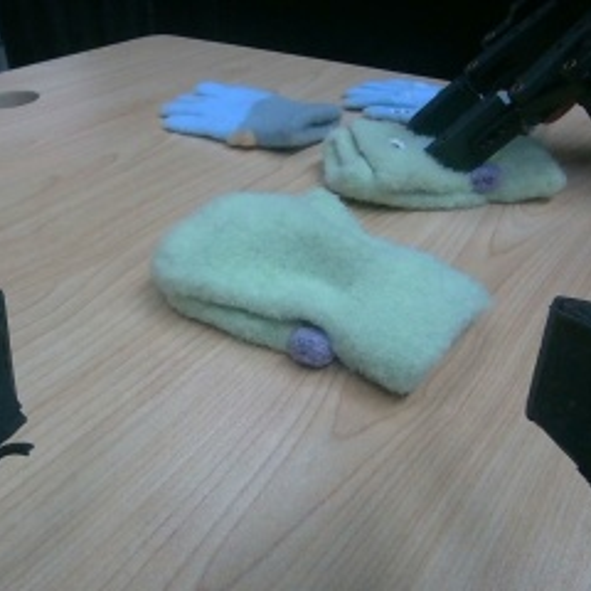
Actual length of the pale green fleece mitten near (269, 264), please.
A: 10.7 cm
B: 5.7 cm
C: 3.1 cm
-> A
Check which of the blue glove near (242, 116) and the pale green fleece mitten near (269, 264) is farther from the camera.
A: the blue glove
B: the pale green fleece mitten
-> A
